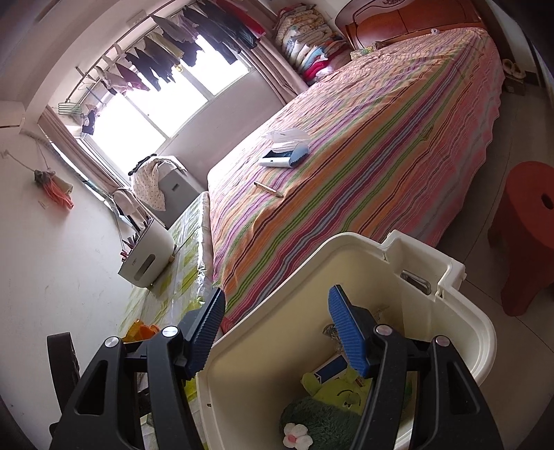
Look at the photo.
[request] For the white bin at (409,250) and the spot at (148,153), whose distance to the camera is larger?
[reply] the spot at (148,153)
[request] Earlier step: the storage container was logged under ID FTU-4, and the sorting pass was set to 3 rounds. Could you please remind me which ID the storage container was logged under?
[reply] FTU-4
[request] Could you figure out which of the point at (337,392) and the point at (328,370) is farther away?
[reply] the point at (328,370)
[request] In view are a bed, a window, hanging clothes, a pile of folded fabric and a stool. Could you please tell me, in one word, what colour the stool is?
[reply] Red
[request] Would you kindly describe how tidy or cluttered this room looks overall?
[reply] The room looks lived-in and fairly full, with clothes hanging by the window and a stack of fabrics piled near the head of the bed. The bed cover is spread out with only a few small things lying on it, and the visible floor looks mostly clear.
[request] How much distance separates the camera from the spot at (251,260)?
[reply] 31.8cm
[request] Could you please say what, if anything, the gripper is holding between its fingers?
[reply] Nothing; the fingers are open.
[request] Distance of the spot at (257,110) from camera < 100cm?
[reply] no
